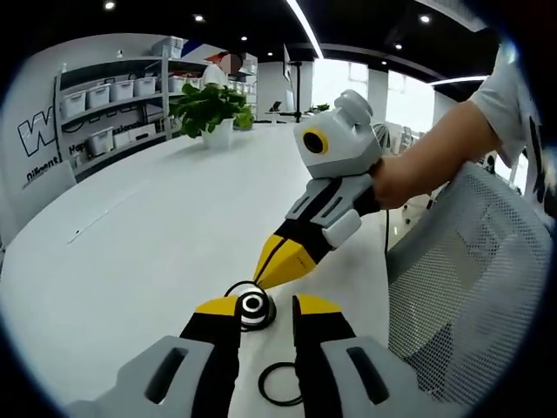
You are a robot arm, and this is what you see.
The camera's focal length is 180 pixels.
Prompt: Check whether the metal wheel at (253, 310) lies at a greater depth than the point at (195, 300). (yes/no)
Response: no

Prompt: Say how much deeper the point at (387, 105) sits than the point at (153, 296). Report lengths in inches.
Response: The point at (387, 105) is farther by 143.6 inches.

Prompt: depth from camera for the point at (282, 243)
Report lengths in inches.
Response: About 6.1 inches from the camera.

Prompt: Looking at this photo, what's the depth of the point at (389, 97) (inches)?
Response: It's roughly 145.0 inches from the lens.

Prompt: Estimate the camera's range to the point at (288, 217). Report lengths in inches.
Response: Roughly 7.2 inches.

Prompt: camera to the point at (419, 212) distance pls
Report lengths in inches.
Response: Depth: 68.1 inches.

